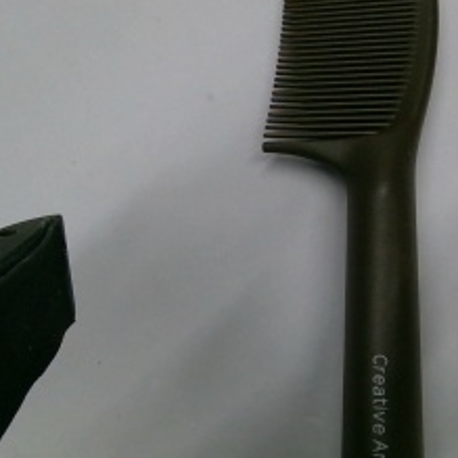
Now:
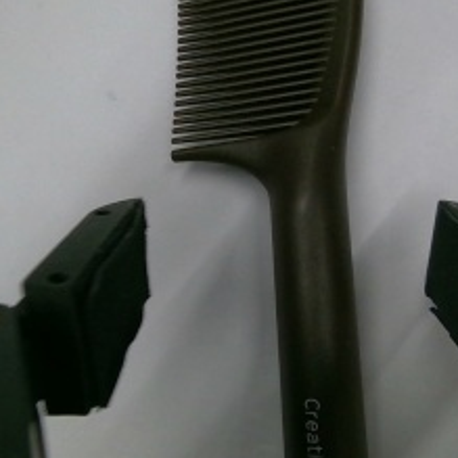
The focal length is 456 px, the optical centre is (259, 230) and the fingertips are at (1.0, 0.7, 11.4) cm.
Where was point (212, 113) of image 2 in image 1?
[303, 116]
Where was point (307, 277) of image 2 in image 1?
[379, 284]
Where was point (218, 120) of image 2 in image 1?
[307, 120]
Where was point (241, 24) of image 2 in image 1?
[335, 42]
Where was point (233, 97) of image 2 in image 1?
[323, 100]
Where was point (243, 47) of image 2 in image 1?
[335, 61]
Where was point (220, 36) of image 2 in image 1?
[317, 57]
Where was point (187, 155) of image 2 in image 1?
[276, 148]
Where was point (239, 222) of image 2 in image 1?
[315, 218]
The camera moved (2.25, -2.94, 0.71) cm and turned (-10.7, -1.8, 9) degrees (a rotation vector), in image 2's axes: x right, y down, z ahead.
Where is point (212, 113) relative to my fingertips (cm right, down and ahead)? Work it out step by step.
Same point in image 1: (303, 116)
Lens distortion: small
Corrected for the turn = (303, 116) rotated by (10.7, 1.8, -9) degrees = (294, 12)
Shift in y = 12 - 113 = -101 px
Pixels from centre = 12 - 230 = -218 px
Depth = (focal length * move down - pixels from centre * move ahead) / shift = (456 * (-2.94) - (-218) * 0.71) / (-101) = (-1340.64 - (-154.78)) / (-101) = -1185.86 / (-101) = 11.7 cm
Right of the camera = (x - centre x) * depth / focal length = (212 - 259) * 11.7 / 456 = -1.2 cm
Down from the camera = (y - centre y) * depth / focal length = (113 - 230) * 11.7 / 456 = -3.0 cm
From the fingertips = (right, down, depth) - fingertips = (-1.2, -3.0, 11.7) - (1.0, 0.7, 11.4) = (-2.2, -3.7, 0.3) cm
Between the fingers? no
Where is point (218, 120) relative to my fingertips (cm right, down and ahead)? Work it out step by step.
Same point in image 1: (307, 120)
Lens distortion: small
Corrected for the turn = (307, 120) rotated by (10.7, 1.8, -9) degrees = (299, 16)
Shift in y = 16 - 120 = -104 px
Pixels from centre = 16 - 230 = -214 px
Depth = (focal length * move down - pixels from centre * move ahead) / shift = (456 * (-2.94) - (-214) * 0.71) / (-104) = (-1340.64 - (-151.94)) / (-104) = -1188.7 / (-104) = 11.4 cm
Right of the camera = (x - centre x) * depth / focal length = (218 - 259) * 11.4 / 456 = -1.0 cm
Down from the camera = (y - centre y) * depth / focal length = (120 - 230) * 11.4 / 456 = -2.8 cm
From the fingertips = (right, down, depth) - fingertips = (-1.0, -2.8, 11.4) - (1.0, 0.7, 11.4) = (-2.0, -3.5, 0.0) cm
Between the fingers? no
